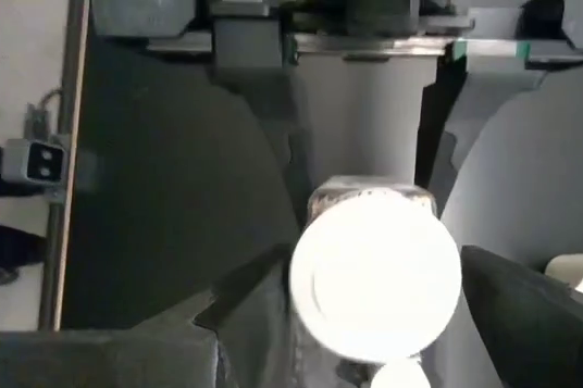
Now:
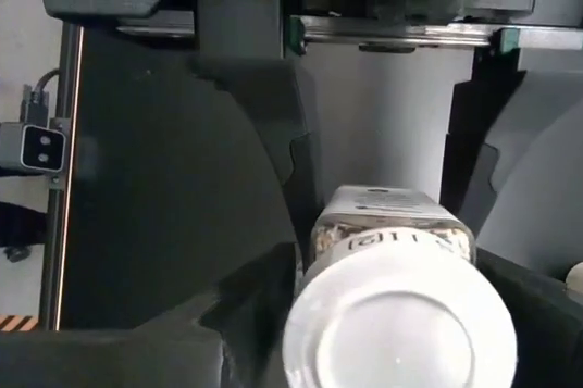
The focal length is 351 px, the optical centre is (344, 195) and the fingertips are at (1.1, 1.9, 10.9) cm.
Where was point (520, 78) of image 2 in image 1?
[465, 77]
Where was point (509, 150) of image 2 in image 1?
[464, 136]
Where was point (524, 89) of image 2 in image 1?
[469, 86]
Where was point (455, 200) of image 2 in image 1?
[425, 179]
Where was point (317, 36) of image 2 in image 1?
[307, 50]
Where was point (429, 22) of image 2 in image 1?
[394, 37]
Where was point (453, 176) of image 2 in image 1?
[422, 162]
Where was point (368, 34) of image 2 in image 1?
[348, 47]
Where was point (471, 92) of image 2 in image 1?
[433, 92]
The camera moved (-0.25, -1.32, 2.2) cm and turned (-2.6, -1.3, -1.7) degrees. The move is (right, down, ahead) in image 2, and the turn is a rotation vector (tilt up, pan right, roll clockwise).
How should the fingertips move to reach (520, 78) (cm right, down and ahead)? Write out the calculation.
Same point in image 1: (465, 77)
Lens distortion: small
With the camera's turn undone = (465, 77) rotated by (2.6, 1.3, 1.7) degrees = (480, 62)
Shift in x = 480 - 520 = -40 px
Pixels from centre = 480 - 344 = 136 px
Depth = (focal length · move right - pixels from centre · move ahead) / shift = (351 · (-0.25) - 136 · 2.2) / (-40) = (-87.75 - 299.2) / (-40) = -386.95 / (-40) = 9.7 cm
Right of the camera = (x - centre x) · depth / focal length = (520 - 344) · 9.7 / 351 = 4.9 cm
Down from the camera = (y - centre y) · depth / focal length = (78 - 195) · 9.7 / 351 = -3.2 cm
Offset = (right, down, depth) - fingertips = (4.9, -3.2, 9.7) - (1.1, 1.9, 10.9) = (3.8, -5.1, -1.2) cm
Between the fingers? no
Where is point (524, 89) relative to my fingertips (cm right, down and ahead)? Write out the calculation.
Same point in image 1: (469, 86)
Lens distortion: small
With the camera's turn undone = (469, 86) rotated by (2.6, 1.3, 1.7) degrees = (484, 71)
Shift in x = 484 - 524 = -40 px
Pixels from centre = 484 - 344 = 140 px
Depth = (focal length · move right - pixels from centre · move ahead) / shift = (351 · (-0.25) - 140 · 2.2) / (-40) = (-87.75 - 308) / (-40) = -395.75 / (-40) = 9.9 cm
Right of the camera = (x - centre x) · depth / focal length = (524 - 344) · 9.9 / 351 = 5.1 cm
Down from the camera = (y - centre y) · depth / focal length = (89 - 195) · 9.9 / 351 = -3.0 cm
Offset = (right, down, depth) - fingertips = (5.1, -3.0, 9.9) - (1.1, 1.9, 10.9) = (4.0, -4.9, -1.0) cm
Between the fingers? no
